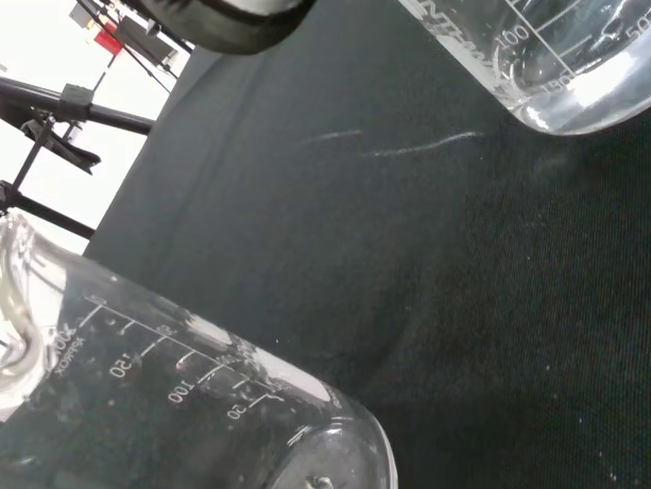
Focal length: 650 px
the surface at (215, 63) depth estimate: 63 cm.
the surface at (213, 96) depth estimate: 55 cm.
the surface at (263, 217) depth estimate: 32 cm.
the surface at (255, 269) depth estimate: 29 cm.
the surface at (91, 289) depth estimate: 12 cm.
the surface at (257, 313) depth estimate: 27 cm.
